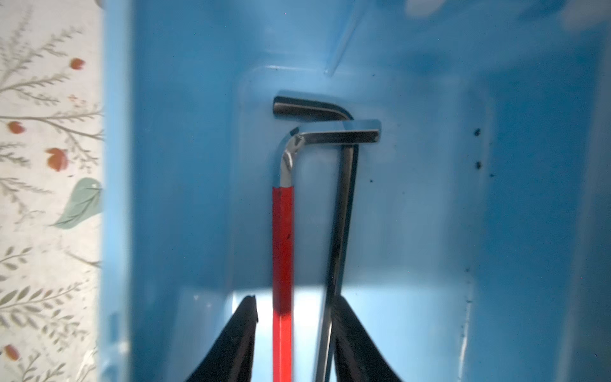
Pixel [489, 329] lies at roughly 12.0 cm from the camera.
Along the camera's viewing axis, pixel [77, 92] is 11.0 cm out.
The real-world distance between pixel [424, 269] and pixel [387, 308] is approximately 3.0 cm.
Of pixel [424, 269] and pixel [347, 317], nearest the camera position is pixel [347, 317].
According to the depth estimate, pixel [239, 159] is 11.3 cm from the camera.
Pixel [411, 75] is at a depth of 11.3 cm.
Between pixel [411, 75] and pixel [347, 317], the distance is 11.4 cm.
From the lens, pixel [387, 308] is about 12.3 cm away.
